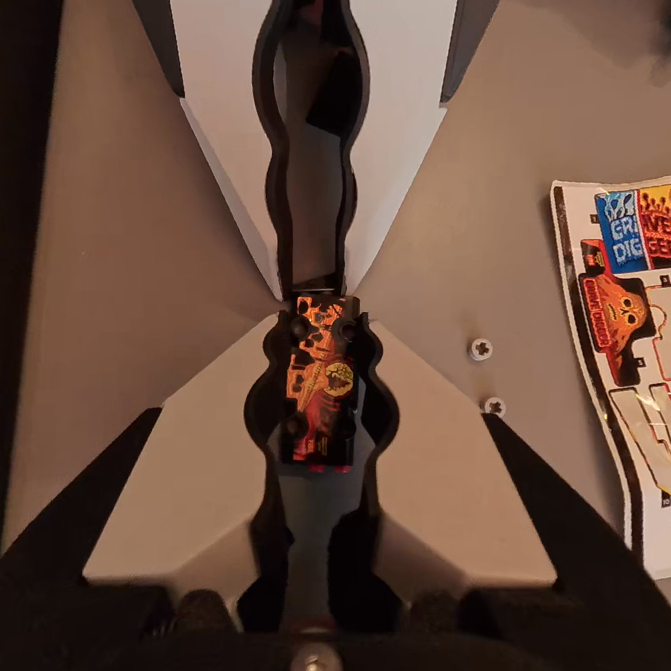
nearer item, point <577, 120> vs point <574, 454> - point <574, 454>
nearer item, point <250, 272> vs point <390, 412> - point <390, 412>
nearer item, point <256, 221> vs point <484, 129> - point <256, 221>
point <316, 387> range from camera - 142 mm
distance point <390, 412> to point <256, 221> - 70 mm
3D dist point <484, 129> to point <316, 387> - 122 mm
